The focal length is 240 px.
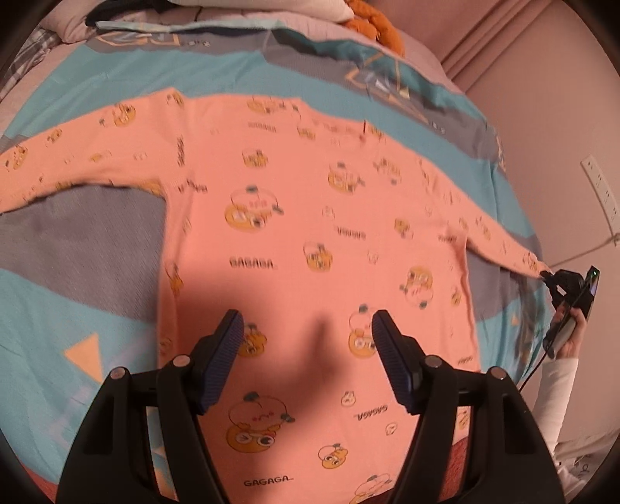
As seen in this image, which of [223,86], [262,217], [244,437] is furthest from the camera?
[223,86]

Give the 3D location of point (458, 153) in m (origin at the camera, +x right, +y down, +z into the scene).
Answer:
(0.365, -0.247, 0.468)

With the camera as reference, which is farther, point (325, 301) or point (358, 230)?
point (358, 230)

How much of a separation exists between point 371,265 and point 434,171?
24.8cm

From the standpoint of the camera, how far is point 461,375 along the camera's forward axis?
6.4 centimetres

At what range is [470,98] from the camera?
1.084 meters

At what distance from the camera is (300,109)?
0.904 ft

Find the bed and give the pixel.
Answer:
(78, 291)

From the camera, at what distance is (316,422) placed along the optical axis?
0.142 m

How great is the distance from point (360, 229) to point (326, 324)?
0.335 feet

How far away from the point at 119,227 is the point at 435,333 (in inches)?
12.25

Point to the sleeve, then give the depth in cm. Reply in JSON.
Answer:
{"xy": [504, 244], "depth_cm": 36.8}

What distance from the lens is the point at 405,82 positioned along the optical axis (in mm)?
458

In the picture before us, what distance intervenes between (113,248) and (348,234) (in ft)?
0.676

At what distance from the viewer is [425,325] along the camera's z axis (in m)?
0.216

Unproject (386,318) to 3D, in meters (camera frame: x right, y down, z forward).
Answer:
(0.034, 0.030, 0.102)

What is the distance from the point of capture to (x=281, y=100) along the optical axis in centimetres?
26.7

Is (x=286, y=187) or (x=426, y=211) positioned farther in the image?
(x=426, y=211)

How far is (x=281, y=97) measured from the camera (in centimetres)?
27.1
